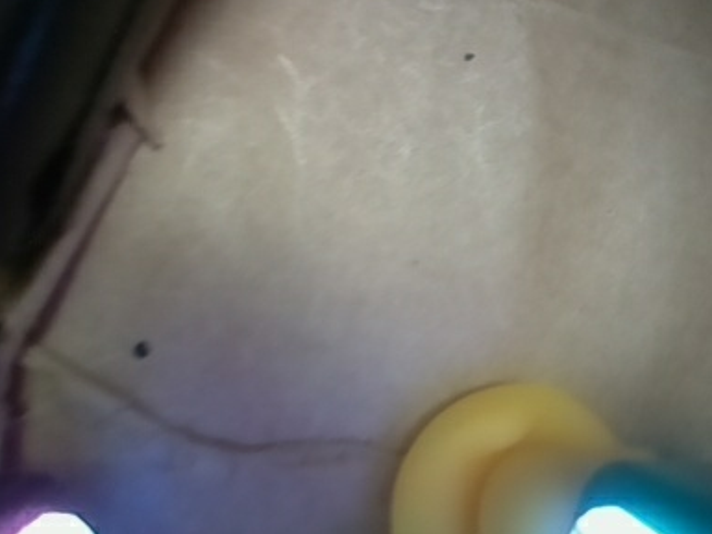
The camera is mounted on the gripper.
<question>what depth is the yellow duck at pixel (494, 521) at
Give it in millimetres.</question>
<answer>~68 millimetres.</answer>
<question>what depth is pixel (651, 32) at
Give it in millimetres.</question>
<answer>~81 millimetres.</answer>
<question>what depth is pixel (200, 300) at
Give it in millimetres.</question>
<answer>~75 millimetres.</answer>
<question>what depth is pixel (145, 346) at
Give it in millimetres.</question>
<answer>~75 millimetres.</answer>
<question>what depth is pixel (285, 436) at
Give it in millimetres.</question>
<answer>~76 millimetres.</answer>
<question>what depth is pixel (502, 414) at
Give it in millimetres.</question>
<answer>~73 millimetres.</answer>
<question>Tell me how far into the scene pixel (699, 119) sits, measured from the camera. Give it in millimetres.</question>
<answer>~83 millimetres.</answer>
